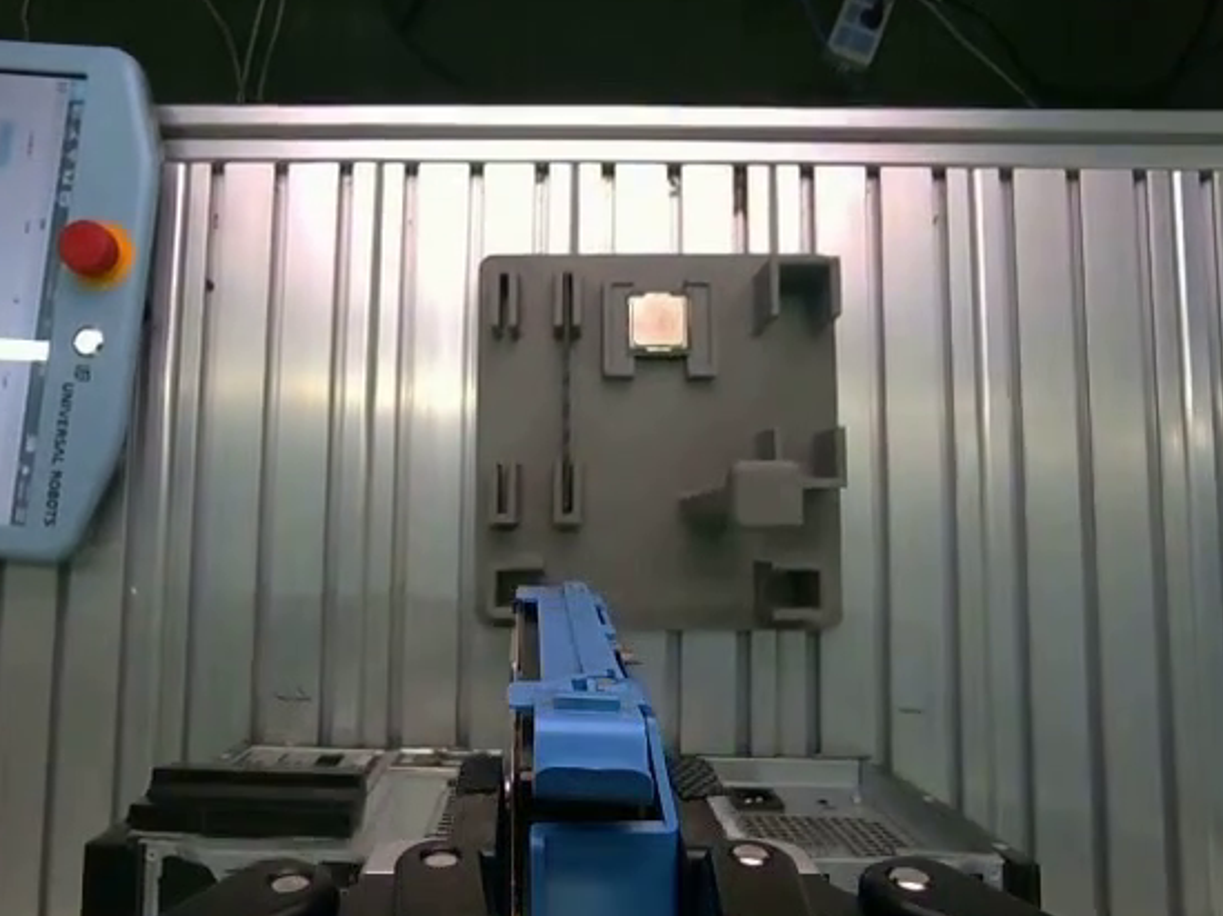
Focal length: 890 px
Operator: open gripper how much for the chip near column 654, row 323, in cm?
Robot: 3.2 cm
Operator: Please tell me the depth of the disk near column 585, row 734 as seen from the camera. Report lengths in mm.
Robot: 130 mm
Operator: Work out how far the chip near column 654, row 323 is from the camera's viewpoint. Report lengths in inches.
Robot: 19.8 in
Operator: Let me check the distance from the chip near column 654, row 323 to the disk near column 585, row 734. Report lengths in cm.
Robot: 39.7 cm
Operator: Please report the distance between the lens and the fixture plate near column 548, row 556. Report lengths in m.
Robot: 0.504 m
